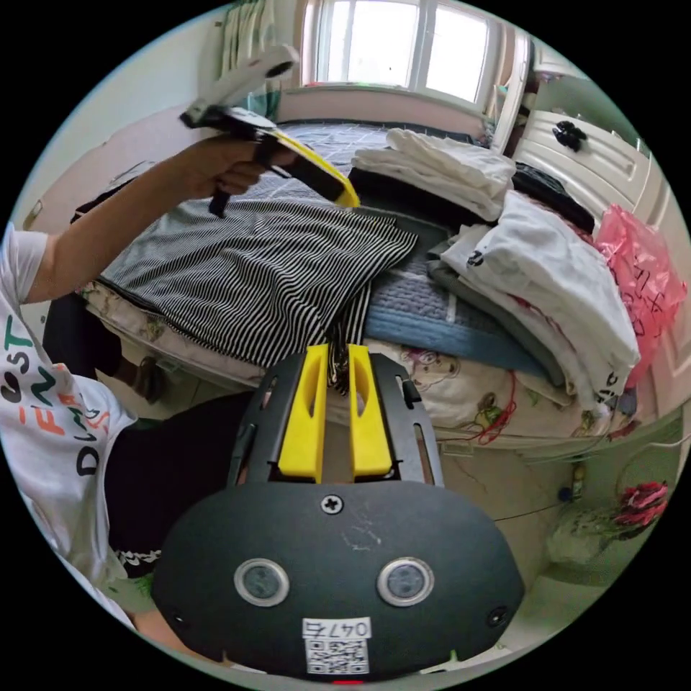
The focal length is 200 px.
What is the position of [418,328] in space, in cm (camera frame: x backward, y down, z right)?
(-20.4, -2.4, 7.6)

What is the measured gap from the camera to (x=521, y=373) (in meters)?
0.182

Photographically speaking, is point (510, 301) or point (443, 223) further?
point (443, 223)

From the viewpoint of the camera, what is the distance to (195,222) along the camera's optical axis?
28.0cm

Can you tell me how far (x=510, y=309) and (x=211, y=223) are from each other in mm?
466

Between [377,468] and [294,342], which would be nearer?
[377,468]

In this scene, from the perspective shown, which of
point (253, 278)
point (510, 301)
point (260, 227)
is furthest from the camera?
point (260, 227)

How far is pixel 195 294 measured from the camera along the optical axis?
0.692 ft

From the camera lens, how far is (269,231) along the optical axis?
25.7 cm

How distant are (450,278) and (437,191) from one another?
145 mm

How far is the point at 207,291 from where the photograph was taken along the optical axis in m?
0.211

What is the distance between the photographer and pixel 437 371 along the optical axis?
0.196 meters

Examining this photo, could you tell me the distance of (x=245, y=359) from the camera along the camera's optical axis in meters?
0.195

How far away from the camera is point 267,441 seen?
6.6 centimetres

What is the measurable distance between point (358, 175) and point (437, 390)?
37.0 centimetres

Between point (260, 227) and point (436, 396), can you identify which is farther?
point (260, 227)

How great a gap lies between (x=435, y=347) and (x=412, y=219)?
229 mm

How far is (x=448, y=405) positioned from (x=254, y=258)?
0.283m

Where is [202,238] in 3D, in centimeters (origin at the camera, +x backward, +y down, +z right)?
(-25.8, -18.8, -24.2)

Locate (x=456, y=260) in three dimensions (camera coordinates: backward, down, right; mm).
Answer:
(-196, -101, 124)

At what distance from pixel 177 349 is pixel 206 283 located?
3.67 inches

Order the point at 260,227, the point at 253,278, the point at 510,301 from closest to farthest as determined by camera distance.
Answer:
the point at 510,301
the point at 253,278
the point at 260,227

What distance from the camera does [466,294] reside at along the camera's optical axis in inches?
8.01
